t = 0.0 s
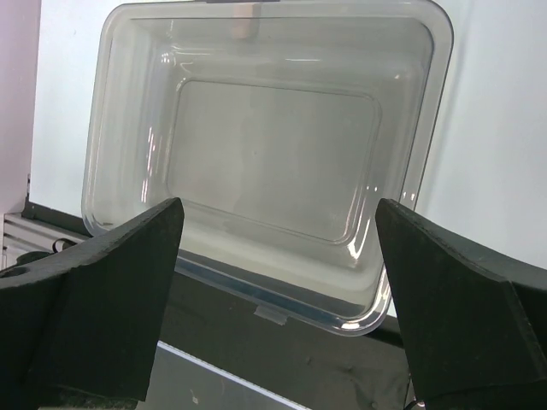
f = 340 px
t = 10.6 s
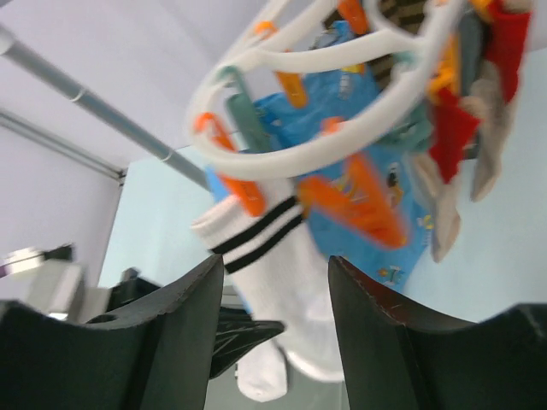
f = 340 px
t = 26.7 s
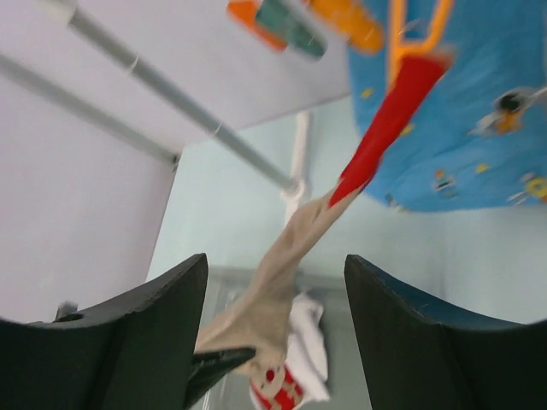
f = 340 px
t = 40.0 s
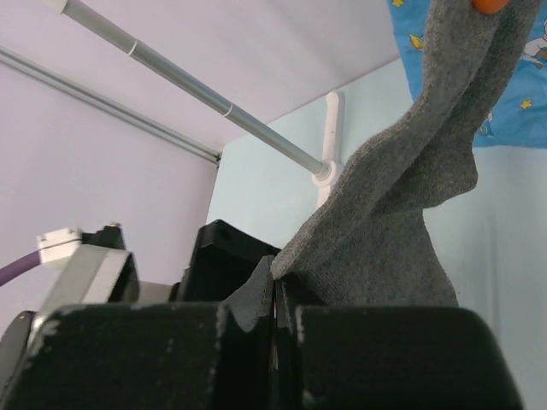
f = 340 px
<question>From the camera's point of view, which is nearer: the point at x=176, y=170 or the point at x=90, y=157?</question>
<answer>The point at x=90, y=157 is nearer the lens.</answer>
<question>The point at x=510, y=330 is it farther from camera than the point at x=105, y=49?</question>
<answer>No.</answer>
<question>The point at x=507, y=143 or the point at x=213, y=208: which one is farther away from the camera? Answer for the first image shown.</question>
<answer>The farther one is the point at x=213, y=208.</answer>
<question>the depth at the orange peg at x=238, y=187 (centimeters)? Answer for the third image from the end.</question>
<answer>The orange peg at x=238, y=187 sits about 20.9 cm away.</answer>
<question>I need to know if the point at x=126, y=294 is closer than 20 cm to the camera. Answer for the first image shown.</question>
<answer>Yes.</answer>
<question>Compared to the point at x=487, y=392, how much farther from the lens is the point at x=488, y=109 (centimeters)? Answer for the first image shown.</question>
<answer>About 28.1 cm further away.</answer>
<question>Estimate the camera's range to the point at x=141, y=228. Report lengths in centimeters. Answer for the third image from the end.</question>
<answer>83.1 cm or so.</answer>
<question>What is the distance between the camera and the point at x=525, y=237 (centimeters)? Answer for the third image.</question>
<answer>That's 43.1 cm.</answer>
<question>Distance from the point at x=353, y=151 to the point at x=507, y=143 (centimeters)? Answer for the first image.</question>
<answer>Around 16.0 cm.</answer>
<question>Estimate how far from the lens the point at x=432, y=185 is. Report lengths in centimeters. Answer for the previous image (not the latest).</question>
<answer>49.1 cm.</answer>
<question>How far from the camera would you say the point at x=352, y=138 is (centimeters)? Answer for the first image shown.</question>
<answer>I'd say 40.7 cm.</answer>
